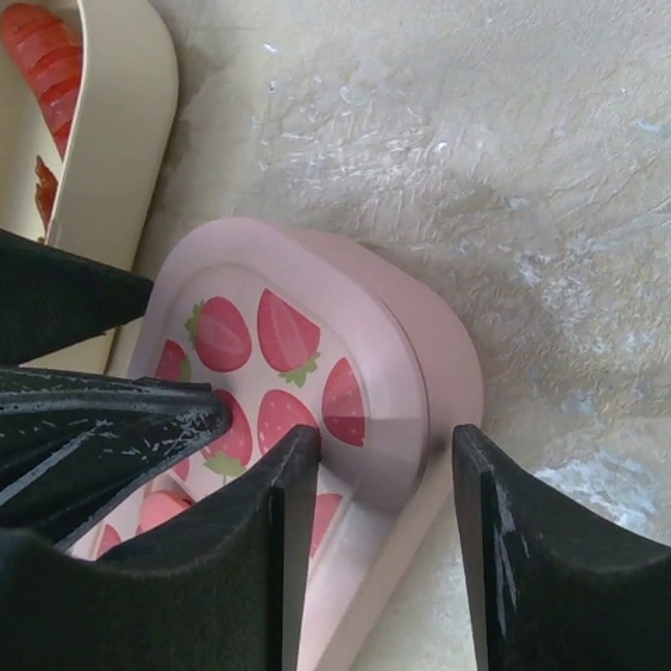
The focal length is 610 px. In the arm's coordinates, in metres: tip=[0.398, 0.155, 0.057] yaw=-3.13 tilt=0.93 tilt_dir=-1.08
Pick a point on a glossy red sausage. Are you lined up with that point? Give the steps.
Glossy red sausage: pixel (44, 42)
Going straight down, the gripper lands at: (386, 451)
Offset right in the image ≈ -0.160 m
Offset up in the image ≈ 0.141 m
Image right, in the arm's axes = (cos(yaw), sin(yaw)) = (cos(-3.13), sin(-3.13)) = (-1.000, -0.012)
Image up, in the arm's axes = (-sin(yaw), cos(yaw)) = (0.012, -1.000)
Move = offset right · image right + offset up · image up = -0.160 · (-1.000, -0.012) + 0.141 · (0.012, -1.000) = (0.162, -0.139) m
Goal = tip + move = (0.398, 0.155) + (0.162, -0.139) = (0.560, 0.016) m
Distance to move = √(0.162² + (-0.139)²) = 0.213 m
Lined up (within 0.02 m)? 0.213 ≥ 0.02, so no
